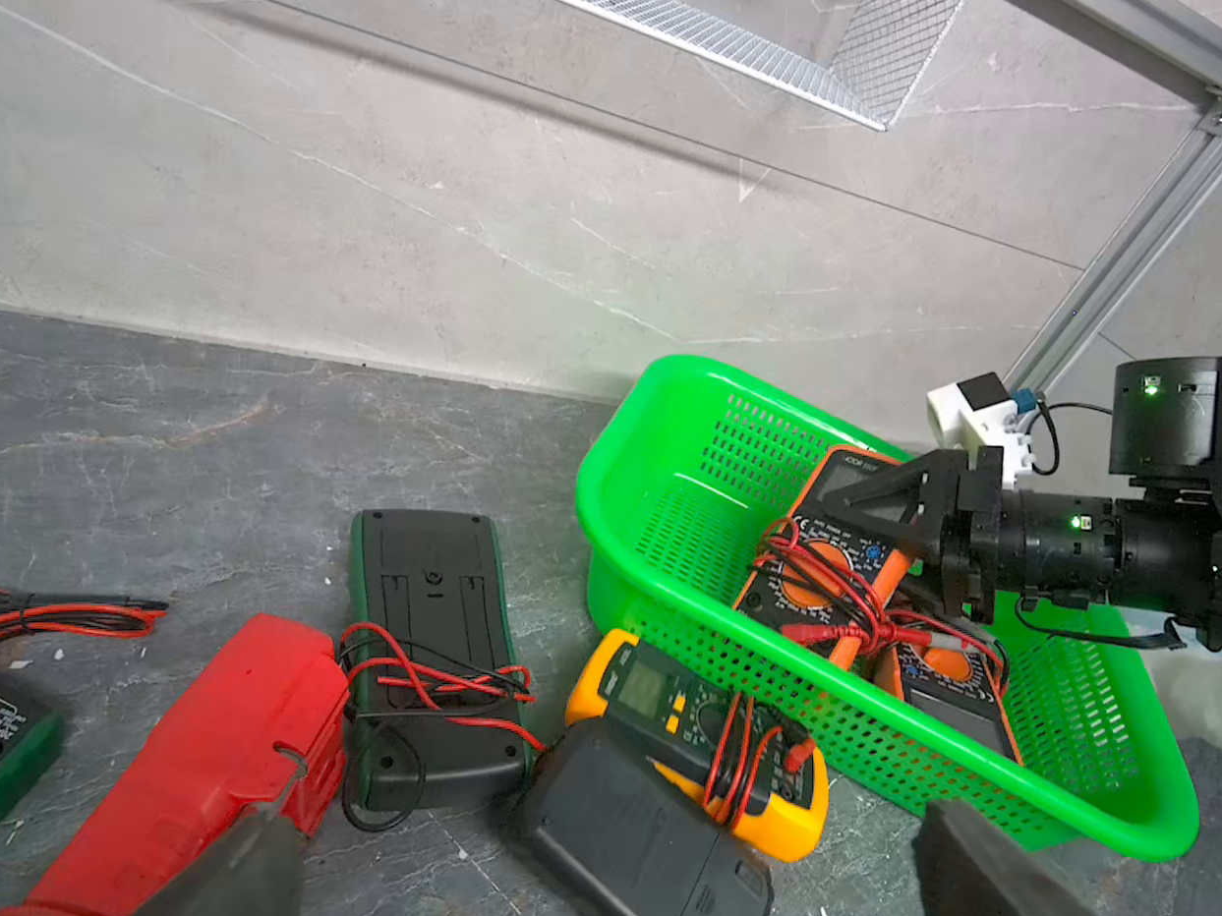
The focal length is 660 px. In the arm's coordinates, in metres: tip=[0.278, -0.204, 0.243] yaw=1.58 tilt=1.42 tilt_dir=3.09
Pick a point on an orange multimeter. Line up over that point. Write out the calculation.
Orange multimeter: at (825, 566)
Where the gripper would land: below the image
Error right in the image ~ 0.194 m
Error up in the image ~ 0.260 m
Image right, in the arm's axes = (cos(yaw), sin(yaw)) = (cos(1.58), sin(1.58)) = (-0.009, 1.000)
Image up, in the arm's axes = (-sin(yaw), cos(yaw)) = (-1.000, -0.009)
Move = error right * image right + error up * image up = 0.194 * (-0.009, 1.000) + 0.260 * (-1.000, -0.009) = (-0.262, 0.192) m
New position = tip + move = (0.278, -0.204) + (-0.262, 0.192) = (0.016, -0.012) m
Length of the move = sqrt((-0.262)**2 + 0.192**2) = 0.325 m
Already lined up (within 0.02 m)? 0.325 >= 0.02, so no
